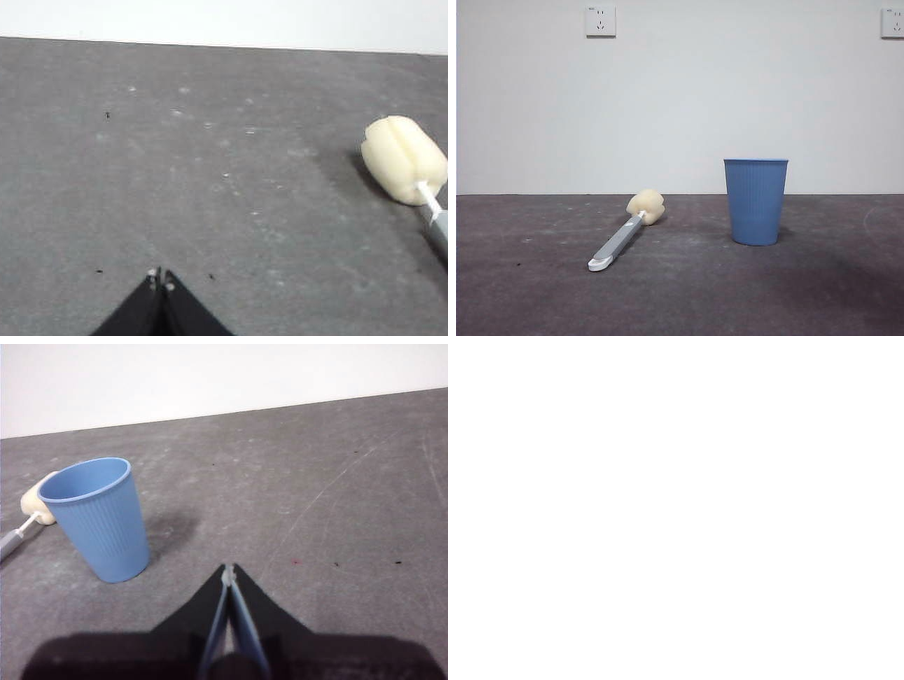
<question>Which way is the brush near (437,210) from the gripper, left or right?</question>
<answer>Right</answer>
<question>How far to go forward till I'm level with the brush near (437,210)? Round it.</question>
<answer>Approx. 22 cm</answer>
